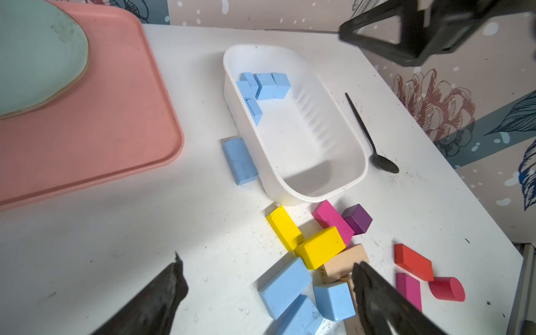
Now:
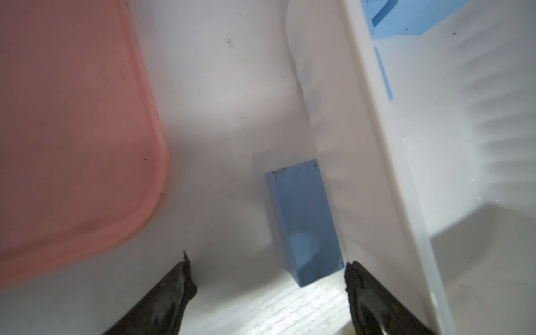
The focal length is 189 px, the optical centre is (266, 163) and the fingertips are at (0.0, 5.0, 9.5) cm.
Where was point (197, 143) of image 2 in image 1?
[192, 136]
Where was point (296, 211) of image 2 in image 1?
[234, 154]
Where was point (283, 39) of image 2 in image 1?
[224, 101]
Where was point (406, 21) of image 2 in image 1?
[271, 94]
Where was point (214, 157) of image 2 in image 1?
[199, 140]
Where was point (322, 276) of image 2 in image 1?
[248, 177]
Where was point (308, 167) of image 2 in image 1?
[238, 140]
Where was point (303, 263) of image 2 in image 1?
[239, 172]
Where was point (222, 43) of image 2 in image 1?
[200, 102]
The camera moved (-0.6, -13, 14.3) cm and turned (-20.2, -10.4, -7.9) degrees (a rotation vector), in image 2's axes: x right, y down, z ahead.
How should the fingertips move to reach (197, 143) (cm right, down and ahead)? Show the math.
Same point in image 1: (192, 136)
Lens distortion: small
Without the rotation = (192, 136) rotated by (20.2, 10.4, 7.9) degrees = (232, 56)
Parallax in y = 56 - 143 = -87 px
Pixels from centre = 56 - 163 = -107 px
Depth = (focal length * move down - pixels from centre * move ahead) / parallax = (189 * (-13) - (-107) * 14.3) / (-87) = (-2457 - (-1530.1)) / (-87) = -926.9 / (-87) = 10.7 cm
Right of the camera = (x - centre x) * depth / focal length = (197 - 266) * 10.7 / 189 = -3.9 cm
Down from the camera = (y - centre y) * depth / focal length = (143 - 163) * 10.7 / 189 = -1.1 cm
Offset = (right, down, depth) - fingertips = (-3.9, -1.1, 10.7) - (0.0, 5.0, 9.5) = (-3.9, -6.1, 1.2) cm
Between the fingers? no
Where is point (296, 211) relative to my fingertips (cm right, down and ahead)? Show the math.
Same point in image 1: (234, 154)
Lens distortion: small
Without the rotation = (234, 154) rotated by (20.2, 10.4, 7.9) degrees = (274, 81)
Parallax in y = 81 - 211 = -130 px
Pixels from centre = 81 - 163 = -82 px
Depth = (focal length * move down - pixels from centre * move ahead) / parallax = (189 * (-13) - (-82) * 14.3) / (-130) = (-2457 - (-1172.6)) / (-130) = -1284.4 / (-130) = 9.9 cm
Right of the camera = (x - centre x) * depth / focal length = (296 - 266) * 9.9 / 189 = 1.6 cm
Down from the camera = (y - centre y) * depth / focal length = (211 - 163) * 9.9 / 189 = 2.5 cm
Offset = (right, down, depth) - fingertips = (1.6, 2.5, 9.9) - (0.0, 5.0, 9.5) = (1.6, -2.5, 0.4) cm
Between the fingers? no
